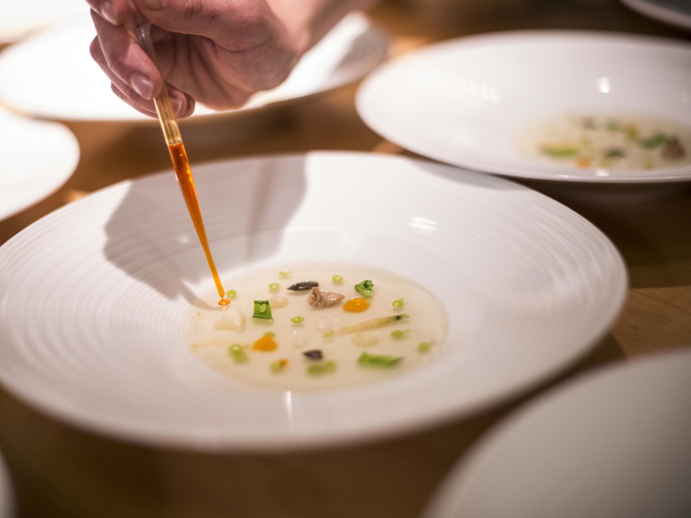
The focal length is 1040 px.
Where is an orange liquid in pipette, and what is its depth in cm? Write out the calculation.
Position in the image: (194, 209)
Endpoints: (173, 144), (224, 304)
Apparent size = sqrt((224 - 173)^2 + (304 - 144)^2) = 168 px
Physical size: about 7.4 cm
Depth = focal length * physical size / apparent size = 1040 * 7.4 / 168 = 45.8 cm
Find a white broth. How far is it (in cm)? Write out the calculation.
Position in the image: (316, 328)
Endpoints: (186, 331), (445, 324)
Apparent size = sqrt((445 - 186)^2 + (331 - 324)^2) = 259 px
Physical size: about 10.9 cm
Depth = focal length * physical size / apparent size = 1040 * 10.9 / 259 = 43.8 cm
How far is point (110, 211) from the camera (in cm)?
49.1
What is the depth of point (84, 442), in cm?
38.8
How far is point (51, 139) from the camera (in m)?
0.575
